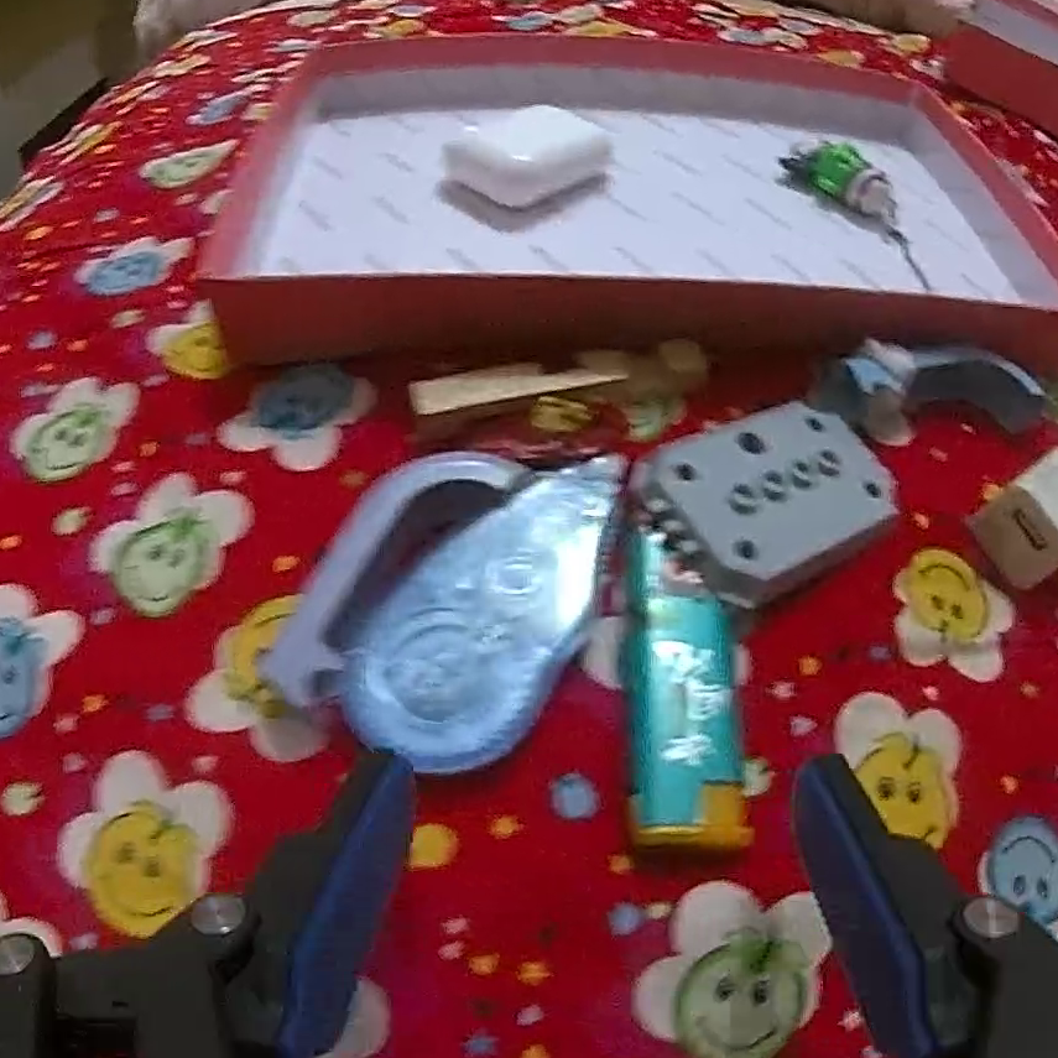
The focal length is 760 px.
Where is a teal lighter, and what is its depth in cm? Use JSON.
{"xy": [683, 703], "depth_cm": 14.8}
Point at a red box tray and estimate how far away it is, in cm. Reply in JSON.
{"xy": [632, 328], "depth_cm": 19.1}
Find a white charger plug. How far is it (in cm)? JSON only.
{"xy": [1038, 516], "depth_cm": 16.7}
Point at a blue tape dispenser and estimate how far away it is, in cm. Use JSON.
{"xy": [457, 629], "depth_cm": 15.3}
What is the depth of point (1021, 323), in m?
0.200
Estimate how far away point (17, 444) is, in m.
0.171
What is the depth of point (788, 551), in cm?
16.5
